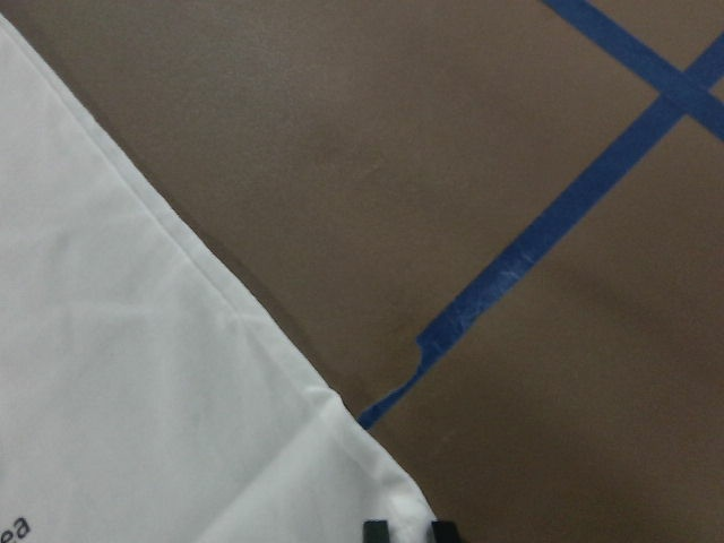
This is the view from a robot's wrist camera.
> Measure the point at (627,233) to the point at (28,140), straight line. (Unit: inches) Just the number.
8.6
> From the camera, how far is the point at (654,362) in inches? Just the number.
6.2
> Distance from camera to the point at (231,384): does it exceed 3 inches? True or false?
True.
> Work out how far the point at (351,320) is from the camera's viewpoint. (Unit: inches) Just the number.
6.8
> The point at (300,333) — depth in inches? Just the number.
6.8
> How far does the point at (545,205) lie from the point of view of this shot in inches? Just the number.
6.7
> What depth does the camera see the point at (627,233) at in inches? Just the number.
6.5
